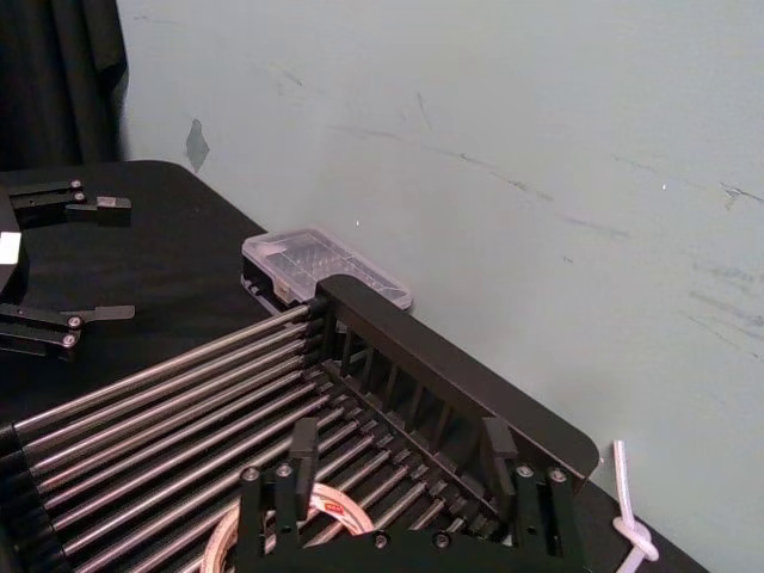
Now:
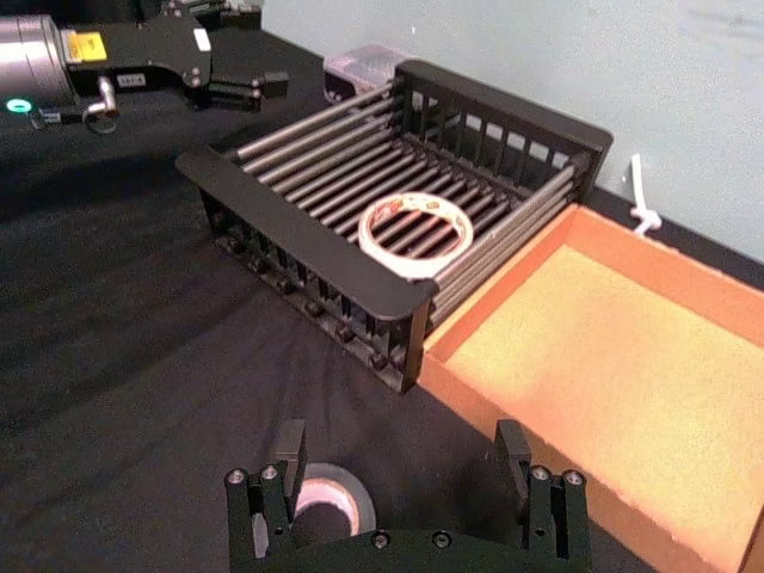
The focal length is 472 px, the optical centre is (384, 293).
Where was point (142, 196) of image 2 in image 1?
out of view
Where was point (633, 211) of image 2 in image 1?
[618, 524]
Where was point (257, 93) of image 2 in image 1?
[71, 339]
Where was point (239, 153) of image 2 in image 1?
[20, 424]
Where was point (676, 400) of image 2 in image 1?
out of view
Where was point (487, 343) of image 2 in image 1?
out of view
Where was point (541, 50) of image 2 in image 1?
[503, 285]
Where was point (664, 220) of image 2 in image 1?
[658, 538]
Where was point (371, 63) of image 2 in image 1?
[300, 256]
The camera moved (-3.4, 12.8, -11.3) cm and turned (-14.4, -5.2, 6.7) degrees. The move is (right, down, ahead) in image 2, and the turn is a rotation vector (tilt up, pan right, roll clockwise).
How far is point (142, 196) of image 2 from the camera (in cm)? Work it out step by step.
Match in image 1: out of view, so can't triangulate
Depth ≈ 44.4 cm
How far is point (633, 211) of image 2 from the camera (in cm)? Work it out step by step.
Match in image 1: (618, 524)
Lens distortion: small
Without the rotation = (618, 524) rotated by (14.4, 5.2, -6.7) degrees = (671, 369)
Parallax in y = 369 − 211 = 158 px
Pixels from centre = 369 − 293 = 76 px
Depth = (focal length × move down − pixels from centre × move ahead) / parallax = (472 × 12.8 − 76 × (-11.3)) / 158 = (6041.6 − (-858.8)) / 158 = 6900.4 / 158 = 43.7 cm
